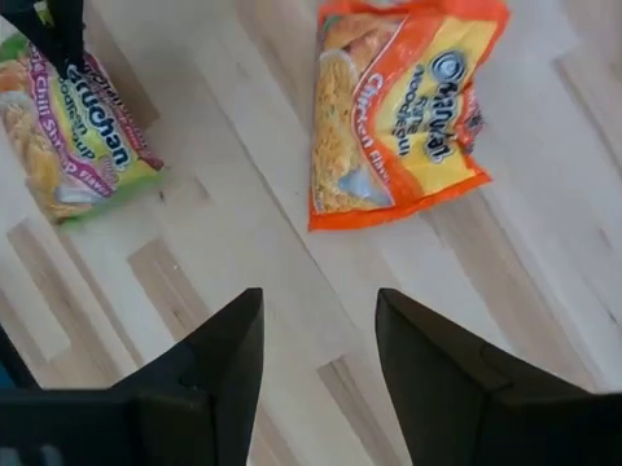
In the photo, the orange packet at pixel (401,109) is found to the right of the gripper.
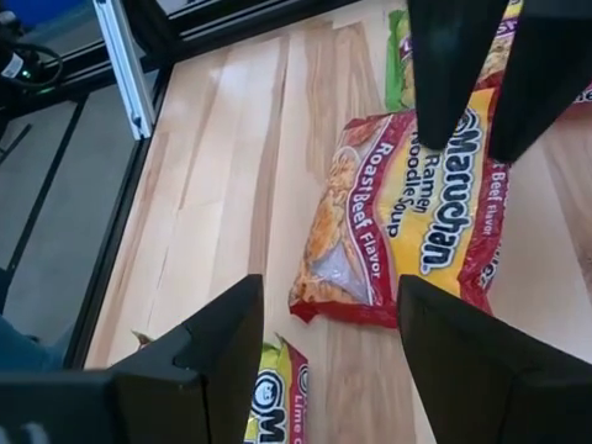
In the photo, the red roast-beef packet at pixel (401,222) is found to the right of the gripper.
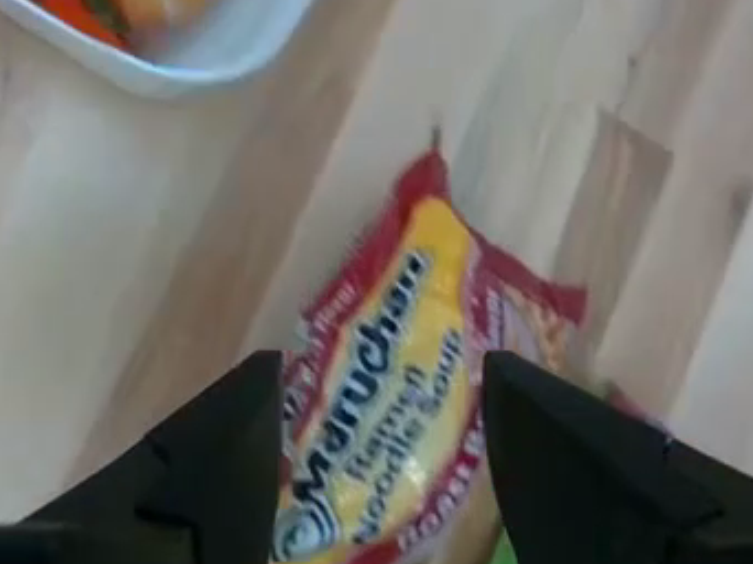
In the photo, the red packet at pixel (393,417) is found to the right of the gripper.
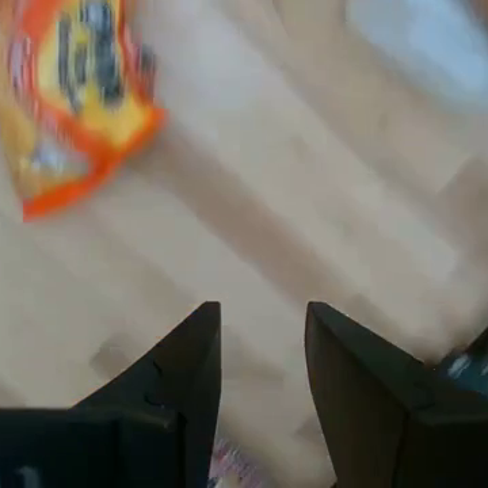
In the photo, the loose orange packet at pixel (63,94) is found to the left of the gripper.
